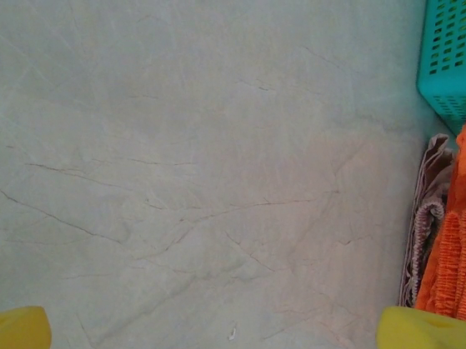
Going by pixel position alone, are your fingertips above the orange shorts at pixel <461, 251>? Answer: no
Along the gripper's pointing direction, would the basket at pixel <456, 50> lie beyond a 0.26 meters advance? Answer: yes
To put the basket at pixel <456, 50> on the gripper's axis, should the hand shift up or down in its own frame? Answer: up
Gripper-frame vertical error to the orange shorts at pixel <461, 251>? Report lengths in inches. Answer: down by 5.3
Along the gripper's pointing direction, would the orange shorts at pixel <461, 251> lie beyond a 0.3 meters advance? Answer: no
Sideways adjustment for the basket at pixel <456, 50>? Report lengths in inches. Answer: right by 11.0
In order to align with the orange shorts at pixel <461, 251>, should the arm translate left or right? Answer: right
